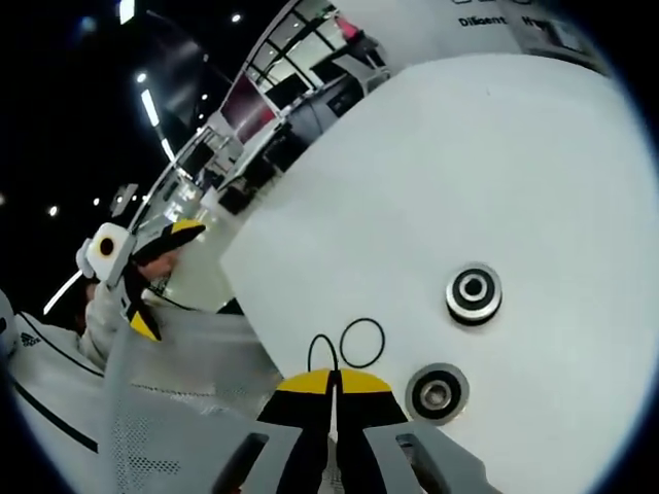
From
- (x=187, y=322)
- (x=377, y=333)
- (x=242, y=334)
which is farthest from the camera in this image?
(x=242, y=334)

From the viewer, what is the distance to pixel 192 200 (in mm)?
4115

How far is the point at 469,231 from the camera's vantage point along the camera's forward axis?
0.165 m

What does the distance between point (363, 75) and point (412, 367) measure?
2029 millimetres

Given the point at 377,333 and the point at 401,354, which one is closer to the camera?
the point at 401,354

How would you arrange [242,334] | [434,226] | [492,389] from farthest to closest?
[242,334]
[434,226]
[492,389]

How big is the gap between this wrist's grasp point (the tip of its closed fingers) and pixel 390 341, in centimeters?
5.4

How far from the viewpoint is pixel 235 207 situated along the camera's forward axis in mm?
3556

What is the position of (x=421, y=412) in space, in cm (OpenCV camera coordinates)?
(5.4, 9.0, 10.0)

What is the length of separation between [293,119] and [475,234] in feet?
7.749

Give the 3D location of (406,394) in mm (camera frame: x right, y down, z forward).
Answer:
(46, 84, 113)

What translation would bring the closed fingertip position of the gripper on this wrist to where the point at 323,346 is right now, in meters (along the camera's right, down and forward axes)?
(-0.012, 0.018, 0.068)

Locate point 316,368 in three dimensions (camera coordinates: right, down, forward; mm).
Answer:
(-15, 99, 184)

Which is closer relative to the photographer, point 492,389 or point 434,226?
point 492,389

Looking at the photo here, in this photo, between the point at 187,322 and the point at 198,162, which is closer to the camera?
the point at 187,322

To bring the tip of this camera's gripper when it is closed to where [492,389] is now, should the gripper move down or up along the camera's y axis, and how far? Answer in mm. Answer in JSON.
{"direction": "down", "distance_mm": 21}

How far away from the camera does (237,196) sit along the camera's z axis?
3.539 meters

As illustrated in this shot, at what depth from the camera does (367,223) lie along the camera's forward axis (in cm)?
25.0

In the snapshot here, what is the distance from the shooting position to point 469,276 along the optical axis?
0.418 ft

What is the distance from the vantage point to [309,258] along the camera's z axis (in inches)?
11.04

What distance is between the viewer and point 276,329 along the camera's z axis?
245 mm

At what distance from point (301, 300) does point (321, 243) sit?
0.080m

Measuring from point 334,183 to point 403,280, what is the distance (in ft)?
0.781

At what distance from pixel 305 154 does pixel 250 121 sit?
303 millimetres

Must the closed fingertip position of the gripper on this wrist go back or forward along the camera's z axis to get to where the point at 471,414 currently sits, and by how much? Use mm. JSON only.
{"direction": "back", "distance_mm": 33}

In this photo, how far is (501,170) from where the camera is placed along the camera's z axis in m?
0.168

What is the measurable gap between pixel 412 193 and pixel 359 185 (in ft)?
0.314
